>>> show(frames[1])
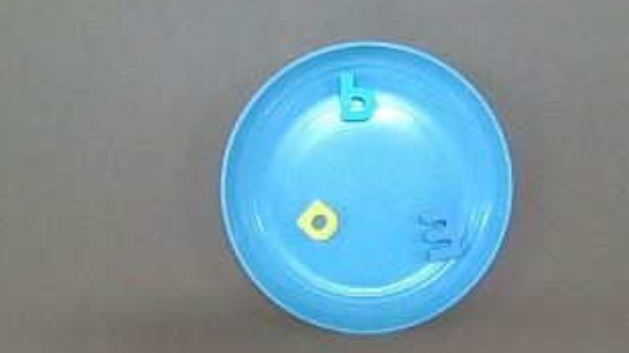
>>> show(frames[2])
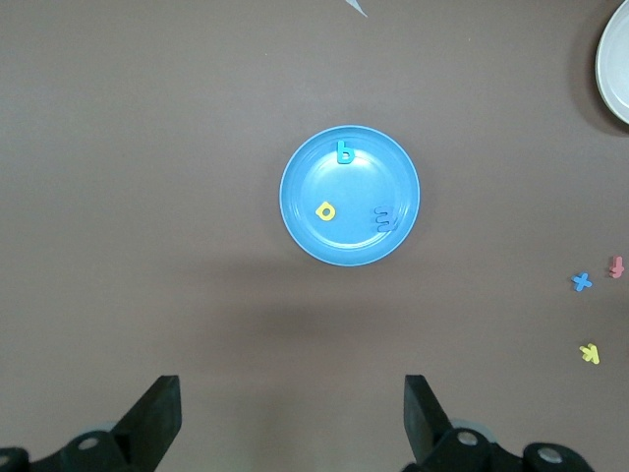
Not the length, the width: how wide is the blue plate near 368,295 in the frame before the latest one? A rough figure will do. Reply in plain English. The true width of the blue plate near 368,295 in the frame before the latest one is 198mm.
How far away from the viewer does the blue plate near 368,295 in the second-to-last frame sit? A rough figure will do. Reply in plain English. From the look of it, the blue plate near 368,295 in the second-to-last frame is 556mm from the camera.
